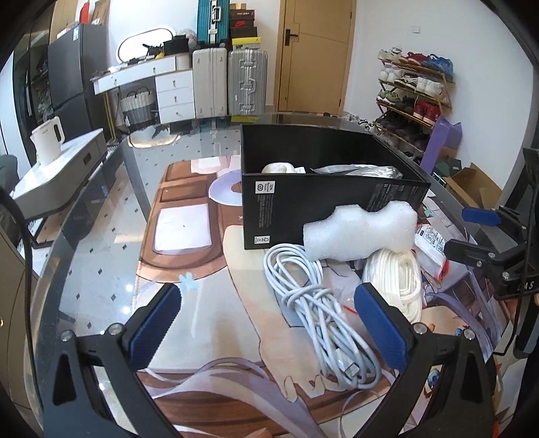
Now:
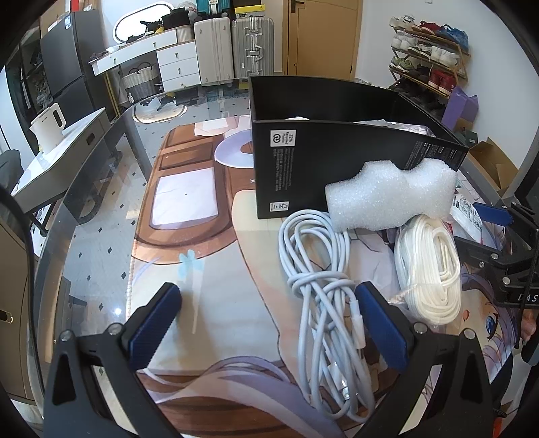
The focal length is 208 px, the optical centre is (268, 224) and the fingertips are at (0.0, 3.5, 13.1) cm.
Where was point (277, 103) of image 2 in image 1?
[263, 150]
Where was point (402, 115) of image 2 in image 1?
[373, 156]
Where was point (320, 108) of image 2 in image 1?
[300, 152]
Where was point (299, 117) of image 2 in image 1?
[280, 163]
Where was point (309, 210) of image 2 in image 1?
[286, 243]
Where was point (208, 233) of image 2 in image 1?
[202, 260]
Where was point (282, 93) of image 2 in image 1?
[268, 140]
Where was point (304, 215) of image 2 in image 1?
[282, 248]
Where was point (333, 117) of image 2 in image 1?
[311, 161]
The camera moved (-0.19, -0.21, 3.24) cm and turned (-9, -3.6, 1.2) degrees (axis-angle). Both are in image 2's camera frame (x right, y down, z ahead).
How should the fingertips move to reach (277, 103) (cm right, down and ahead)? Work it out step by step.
Match in image 1: (263, 150)
Lens distortion: too large to triangulate
Estimated depth ≈ 18.3 cm
Right of the camera ≈ 0.9 cm
Down from the camera ≈ -12.1 cm
Offset = (right, down, depth) − fingertips = (0.9, -12.1, 18.3) − (0.0, 3.5, 13.1) = (0.9, -15.6, 5.2) cm
Between the fingers? no
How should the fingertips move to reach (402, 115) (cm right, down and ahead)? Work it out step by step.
Match in image 1: (373, 156)
Lens distortion: too large to triangulate
Estimated depth ≈ 17.4 cm
Right of the camera ≈ 15.1 cm
Down from the camera ≈ -12.3 cm
Offset = (right, down, depth) − fingertips = (15.1, -12.3, 17.4) − (0.0, 3.5, 13.1) = (15.1, -15.8, 4.3) cm
Between the fingers? no
